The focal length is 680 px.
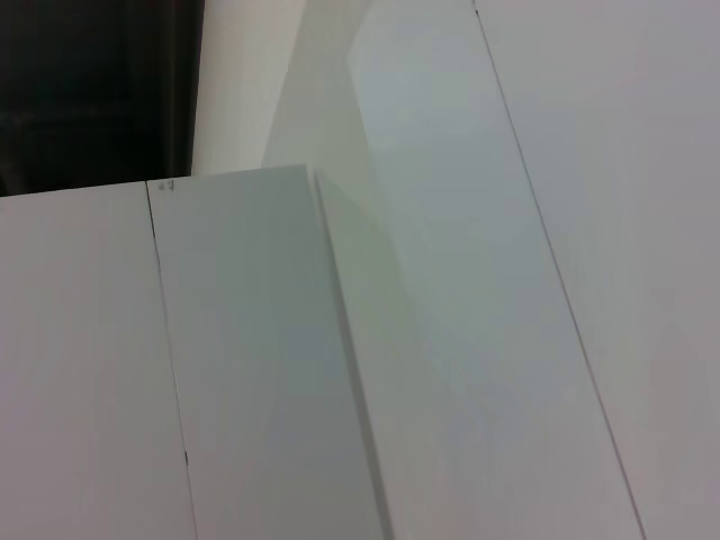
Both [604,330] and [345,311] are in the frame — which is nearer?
[604,330]

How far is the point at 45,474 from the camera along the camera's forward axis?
4.360ft

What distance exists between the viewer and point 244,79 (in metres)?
2.108

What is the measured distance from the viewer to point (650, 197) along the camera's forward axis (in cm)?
58.2

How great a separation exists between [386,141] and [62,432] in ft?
2.846

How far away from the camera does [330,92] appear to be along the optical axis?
137.8 cm

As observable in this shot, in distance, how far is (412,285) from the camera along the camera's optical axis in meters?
1.046

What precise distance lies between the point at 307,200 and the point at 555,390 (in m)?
0.935

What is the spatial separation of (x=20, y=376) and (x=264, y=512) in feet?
1.834

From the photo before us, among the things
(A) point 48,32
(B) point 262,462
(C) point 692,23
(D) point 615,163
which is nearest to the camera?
(C) point 692,23

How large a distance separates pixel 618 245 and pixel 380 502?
0.917m

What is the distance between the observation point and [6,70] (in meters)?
3.501

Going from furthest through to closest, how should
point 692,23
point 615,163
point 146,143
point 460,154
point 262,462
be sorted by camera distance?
point 146,143
point 262,462
point 460,154
point 615,163
point 692,23

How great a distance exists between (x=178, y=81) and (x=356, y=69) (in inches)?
82.56

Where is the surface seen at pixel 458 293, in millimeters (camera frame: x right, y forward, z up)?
(122, 911, -27)

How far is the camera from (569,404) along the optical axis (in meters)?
0.720

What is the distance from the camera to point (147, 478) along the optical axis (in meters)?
1.347

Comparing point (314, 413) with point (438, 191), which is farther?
point (314, 413)

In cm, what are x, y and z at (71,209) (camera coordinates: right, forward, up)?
(-64.2, 149.2, 13.7)

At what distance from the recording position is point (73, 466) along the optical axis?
1.339 metres

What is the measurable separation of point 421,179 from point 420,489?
525mm

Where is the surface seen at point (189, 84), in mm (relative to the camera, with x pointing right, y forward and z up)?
(-787, 3036, 833)

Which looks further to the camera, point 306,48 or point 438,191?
point 306,48
